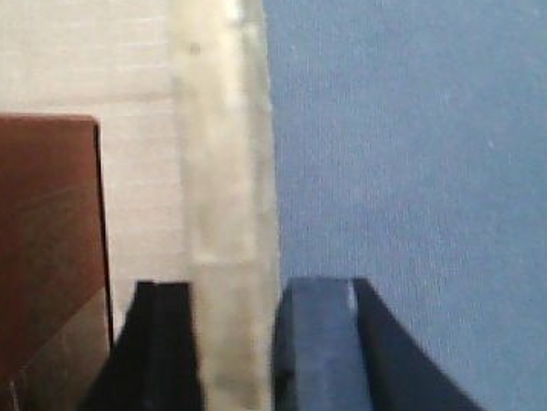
Which would the camera see as farther away: point x=43, y=394 or point x=422, y=268?
A) point x=43, y=394
B) point x=422, y=268
B) point x=422, y=268

Distance of point x=422, y=268 relative to point x=31, y=104?
A) 60.5 cm
B) 10.4 cm
C) 18.7 cm
D) 33.6 cm
D) 33.6 cm

Find the distance between point x=109, y=372 and point x=43, y=394.
A) 8.7 cm
B) 13.4 cm
A) 8.7 cm

Report the point-to-point distance between point x=223, y=191 and point x=20, y=81.
A) 46.2 cm
B) 21.4 cm
C) 14.6 cm
D) 31.5 cm
B) 21.4 cm

Is point x=223, y=191 at a shallower depth than point x=20, y=81?
A) Yes
B) No
A) Yes

What's the depth of point x=248, y=42 in this frame?
A) 7.3 cm
B) 14.1 cm
A) 7.3 cm

Figure out the depth difference between point x=31, y=104 and the closer point x=109, y=372
A) 17.1 cm
B) 7.9 cm
A) 17.1 cm

